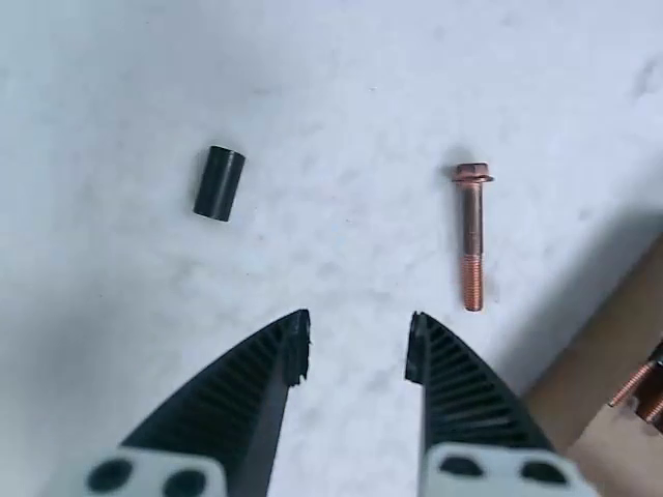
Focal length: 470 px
Would you mind estimating how wide the sleeve is? In mm, please.
16 mm.
Distance of the copper bolt from the lens? In mm, please.
222 mm.
For this image, determine the depth of the sleeve. In mm, please.
214 mm.
What's the z-distance of the box from the camera? In mm, please.
238 mm.
what is distance between the sleeve seen at column 219, row 183 and the box seen at column 611, row 425
In mm, please.
229 mm.
